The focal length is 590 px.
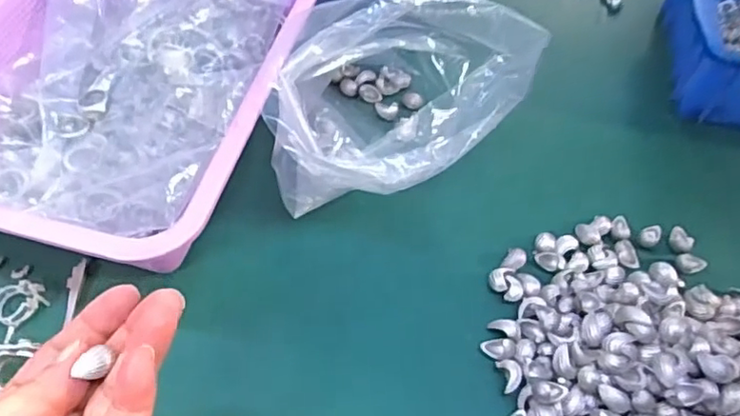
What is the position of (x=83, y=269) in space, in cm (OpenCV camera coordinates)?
(-18.6, 4.0, 36.9)

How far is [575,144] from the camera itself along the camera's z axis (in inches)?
19.15

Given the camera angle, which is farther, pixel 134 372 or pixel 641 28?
pixel 641 28

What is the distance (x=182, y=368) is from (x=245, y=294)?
6.2 cm

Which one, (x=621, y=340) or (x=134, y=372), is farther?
(x=621, y=340)

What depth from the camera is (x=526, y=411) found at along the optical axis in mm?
345

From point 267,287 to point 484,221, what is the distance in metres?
0.159

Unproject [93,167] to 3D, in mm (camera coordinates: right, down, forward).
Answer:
(-185, -27, 382)

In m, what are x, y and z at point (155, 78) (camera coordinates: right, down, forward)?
(-0.154, -0.093, 0.413)

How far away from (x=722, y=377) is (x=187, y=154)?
1.131 feet

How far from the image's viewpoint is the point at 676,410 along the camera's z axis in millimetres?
340

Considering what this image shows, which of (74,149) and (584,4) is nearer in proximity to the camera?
(74,149)

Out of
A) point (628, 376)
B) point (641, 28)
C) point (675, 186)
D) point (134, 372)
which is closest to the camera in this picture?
point (134, 372)

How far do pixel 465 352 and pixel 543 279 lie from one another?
76 millimetres

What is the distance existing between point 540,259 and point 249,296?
0.194m

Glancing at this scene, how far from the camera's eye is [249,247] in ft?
1.326

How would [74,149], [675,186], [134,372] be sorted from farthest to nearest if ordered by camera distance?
[675,186] → [74,149] → [134,372]

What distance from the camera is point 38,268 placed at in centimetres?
37.2

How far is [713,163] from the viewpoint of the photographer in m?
0.472

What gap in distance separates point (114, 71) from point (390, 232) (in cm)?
23.7

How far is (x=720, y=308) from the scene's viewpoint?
38.7 cm

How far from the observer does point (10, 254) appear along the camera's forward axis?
1.235ft

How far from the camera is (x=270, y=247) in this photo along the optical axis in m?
0.406
